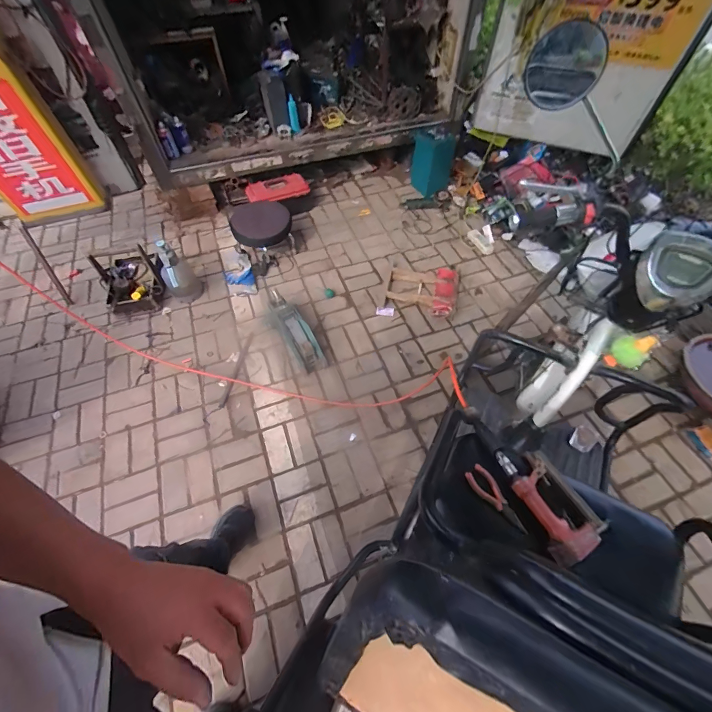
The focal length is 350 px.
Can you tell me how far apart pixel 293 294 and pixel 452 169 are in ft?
4.702

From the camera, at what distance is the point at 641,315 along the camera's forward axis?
29.10 inches

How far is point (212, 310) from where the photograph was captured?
178.3 cm

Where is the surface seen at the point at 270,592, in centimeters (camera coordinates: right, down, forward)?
(-27.3, 75.5, 111.8)

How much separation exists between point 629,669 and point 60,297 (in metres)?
2.382

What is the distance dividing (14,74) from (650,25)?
2.511 metres

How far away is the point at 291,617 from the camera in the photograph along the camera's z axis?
1.075m

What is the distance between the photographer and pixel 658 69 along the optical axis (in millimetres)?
1576

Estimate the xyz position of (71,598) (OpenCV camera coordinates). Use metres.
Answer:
(-0.234, 0.200, 0.289)

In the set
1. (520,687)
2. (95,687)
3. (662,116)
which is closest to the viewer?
(520,687)

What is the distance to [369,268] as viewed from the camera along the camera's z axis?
75.04 inches

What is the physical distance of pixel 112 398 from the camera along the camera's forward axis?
4.916 feet

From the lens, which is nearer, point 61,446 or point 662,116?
point 61,446

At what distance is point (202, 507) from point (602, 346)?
4.449ft

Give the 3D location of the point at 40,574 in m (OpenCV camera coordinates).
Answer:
(-0.262, 0.181, 0.291)

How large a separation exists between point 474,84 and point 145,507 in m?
2.705

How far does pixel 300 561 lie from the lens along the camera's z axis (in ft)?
3.832

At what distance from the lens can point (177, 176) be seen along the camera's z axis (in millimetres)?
1983

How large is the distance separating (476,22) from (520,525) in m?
2.290

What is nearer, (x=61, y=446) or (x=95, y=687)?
(x=95, y=687)

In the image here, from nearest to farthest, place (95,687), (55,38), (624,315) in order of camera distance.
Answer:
(95,687)
(624,315)
(55,38)

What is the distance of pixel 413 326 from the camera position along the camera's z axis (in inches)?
66.82

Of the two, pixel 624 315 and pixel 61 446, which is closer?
pixel 624 315
